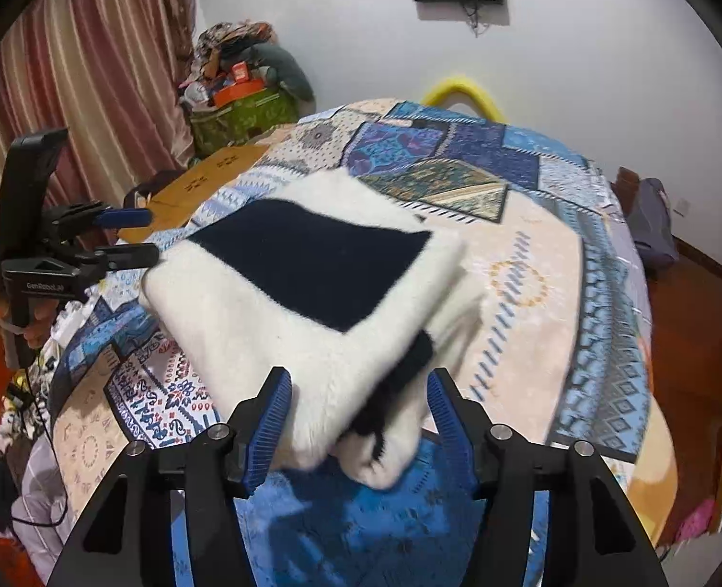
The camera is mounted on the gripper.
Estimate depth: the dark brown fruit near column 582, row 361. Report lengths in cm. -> no dark brown fruit in this image
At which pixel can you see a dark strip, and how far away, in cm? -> column 396, row 375, 15.6 centimetres
